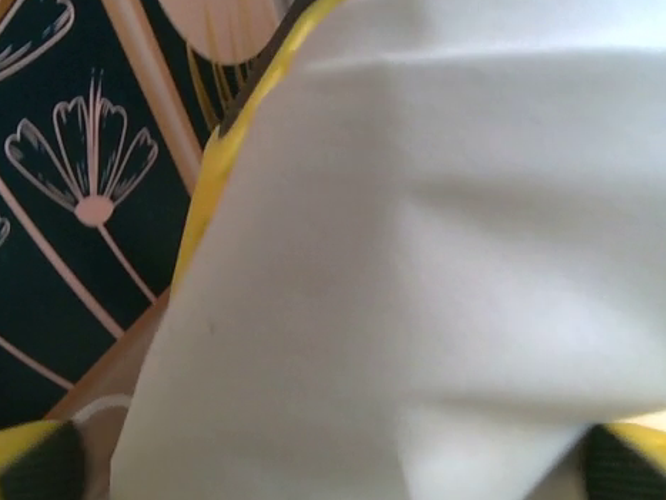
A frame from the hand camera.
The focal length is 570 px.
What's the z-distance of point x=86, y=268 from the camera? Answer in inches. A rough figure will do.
It's about 22in away.

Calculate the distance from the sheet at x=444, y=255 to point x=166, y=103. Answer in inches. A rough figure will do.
Estimated: 24in.

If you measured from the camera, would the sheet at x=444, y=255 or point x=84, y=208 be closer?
That would be the sheet at x=444, y=255.

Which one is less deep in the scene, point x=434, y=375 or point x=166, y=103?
Going with point x=434, y=375.

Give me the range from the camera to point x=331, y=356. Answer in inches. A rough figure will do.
About 3in.

